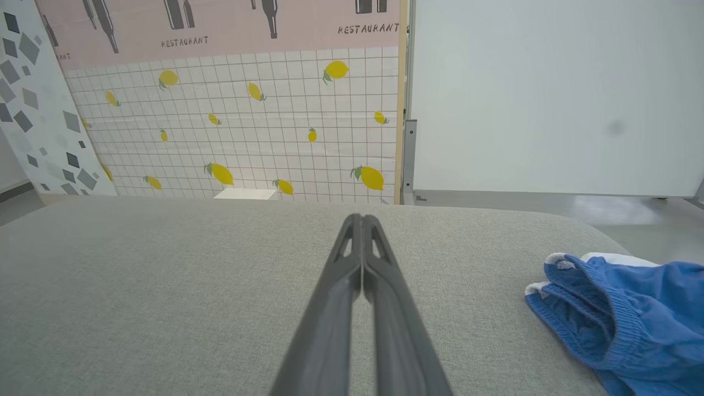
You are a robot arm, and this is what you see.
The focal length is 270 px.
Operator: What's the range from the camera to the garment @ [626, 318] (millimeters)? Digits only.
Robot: 182
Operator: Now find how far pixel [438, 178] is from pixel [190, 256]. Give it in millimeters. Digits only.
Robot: 943
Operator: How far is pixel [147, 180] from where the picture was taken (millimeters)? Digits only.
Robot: 1139
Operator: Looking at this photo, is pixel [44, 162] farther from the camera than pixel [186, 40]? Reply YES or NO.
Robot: YES
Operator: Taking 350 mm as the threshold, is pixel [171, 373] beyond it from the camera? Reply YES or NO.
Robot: NO
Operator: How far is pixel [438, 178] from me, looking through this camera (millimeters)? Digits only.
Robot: 1094
